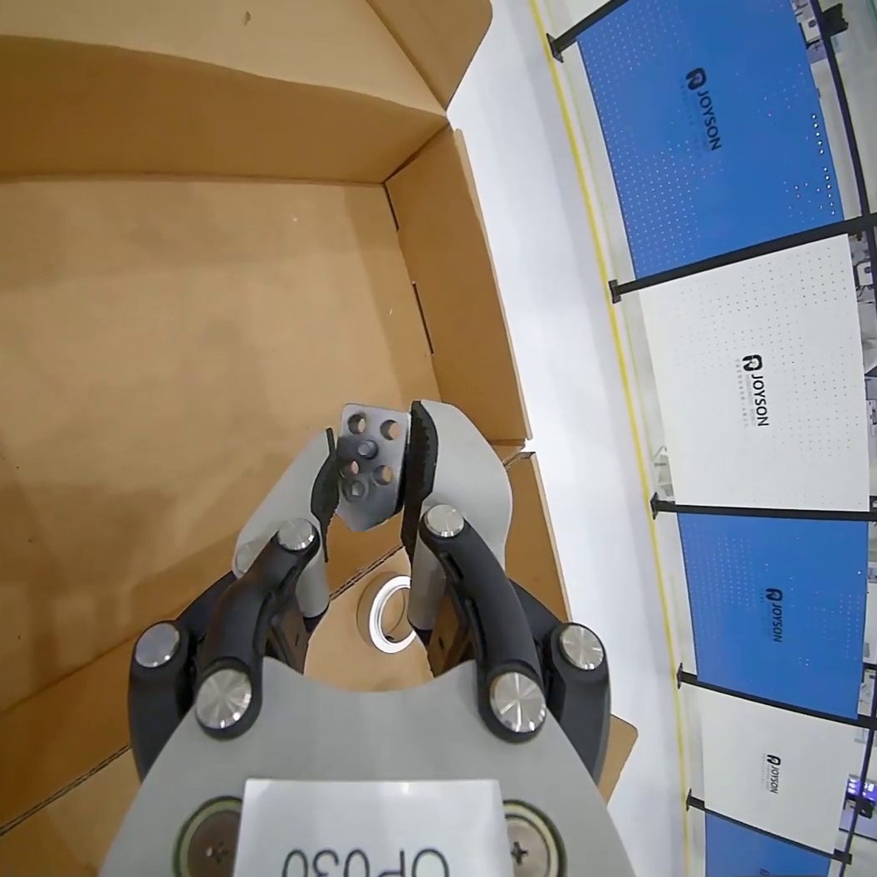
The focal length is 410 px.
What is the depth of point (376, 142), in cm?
23.6
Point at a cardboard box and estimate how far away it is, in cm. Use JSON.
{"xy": [164, 232], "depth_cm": 19.4}
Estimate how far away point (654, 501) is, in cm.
260.2
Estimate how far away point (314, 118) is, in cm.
19.7
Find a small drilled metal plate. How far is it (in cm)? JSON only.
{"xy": [370, 446], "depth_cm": 12.1}
